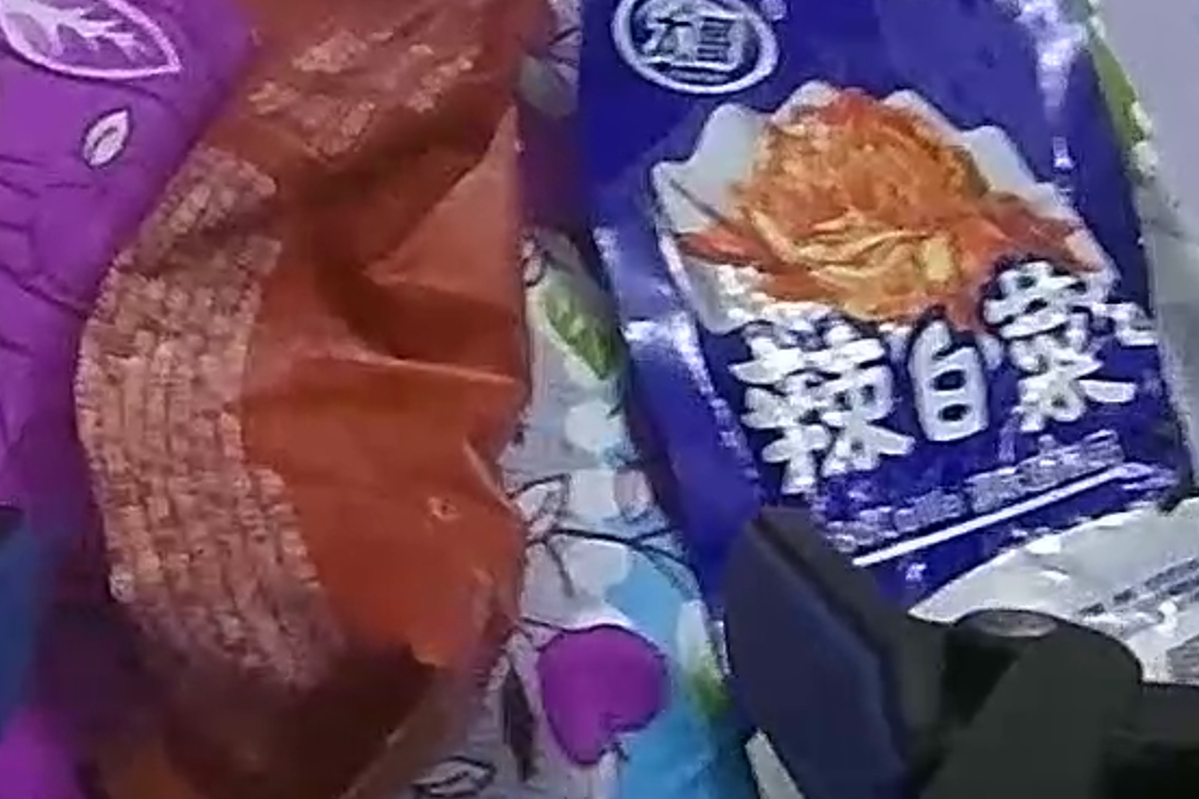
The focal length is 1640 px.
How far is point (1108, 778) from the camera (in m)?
0.084
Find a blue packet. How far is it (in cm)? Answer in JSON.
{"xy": [856, 176], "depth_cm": 23.3}
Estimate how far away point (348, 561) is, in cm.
14.4
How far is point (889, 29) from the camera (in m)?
0.249
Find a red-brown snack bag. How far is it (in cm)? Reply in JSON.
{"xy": [303, 352], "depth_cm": 15.6}
